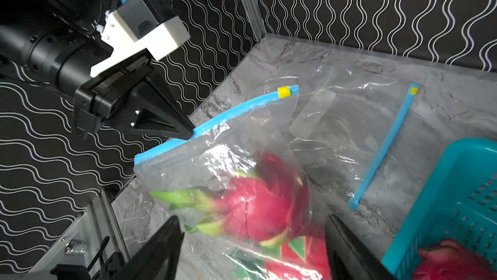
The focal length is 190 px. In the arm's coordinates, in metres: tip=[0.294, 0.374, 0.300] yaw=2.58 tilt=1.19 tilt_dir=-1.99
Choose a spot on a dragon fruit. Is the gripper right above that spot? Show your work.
Dragon fruit: at (255, 208)
Going straight down, the gripper lands at: (309, 269)
Offset right in the image ~ -0.043 m
Offset up in the image ~ 0.047 m
Image right, in the arm's axes = (cos(yaw), sin(yaw)) = (cos(2.58), sin(2.58)) = (-0.846, 0.533)
Image up, in the arm's axes = (-sin(yaw), cos(yaw)) = (-0.533, -0.846)
Move = offset right * image right + offset up * image up = -0.043 * (-0.846, 0.533) + 0.047 * (-0.533, -0.846) = (0.011, -0.063) m
Goal = tip + move = (0.294, 0.374) + (0.011, -0.063) = (0.305, 0.311) m
Length of the move = sqrt(0.011**2 + (-0.063)**2) = 0.064 m
Lined up (within 0.02 m)? 0.064 >= 0.02, so no
